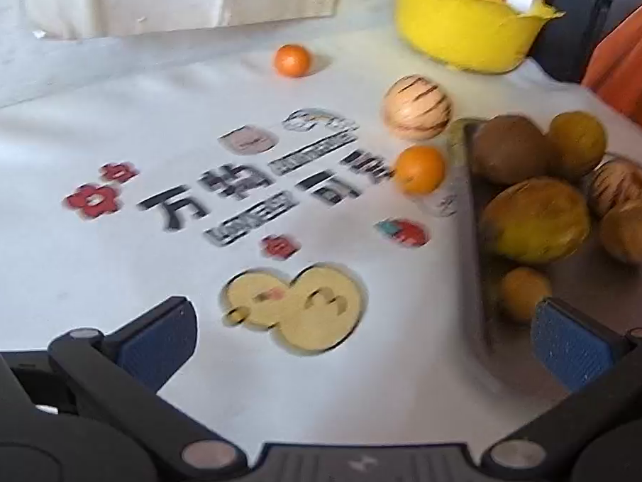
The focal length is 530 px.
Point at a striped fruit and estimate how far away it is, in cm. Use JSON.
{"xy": [418, 106], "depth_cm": 39.3}
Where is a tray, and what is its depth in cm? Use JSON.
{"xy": [608, 293], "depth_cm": 30.1}
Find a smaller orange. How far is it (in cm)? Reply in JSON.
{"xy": [292, 60], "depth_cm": 46.2}
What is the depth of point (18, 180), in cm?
25.1
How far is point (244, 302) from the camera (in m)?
0.232
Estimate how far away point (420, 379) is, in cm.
21.7
